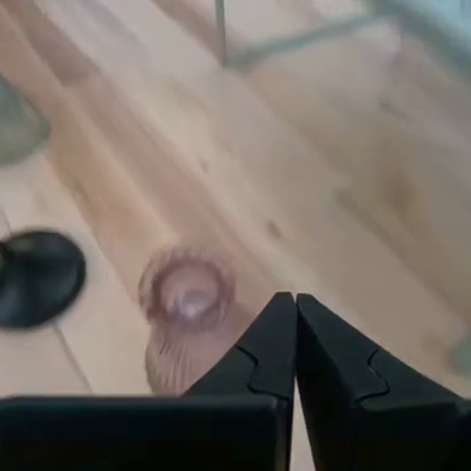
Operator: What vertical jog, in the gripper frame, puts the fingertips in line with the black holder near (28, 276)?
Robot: 5.4 cm down
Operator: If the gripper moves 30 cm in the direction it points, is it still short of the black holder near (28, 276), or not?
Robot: no
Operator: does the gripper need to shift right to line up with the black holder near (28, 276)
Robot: no
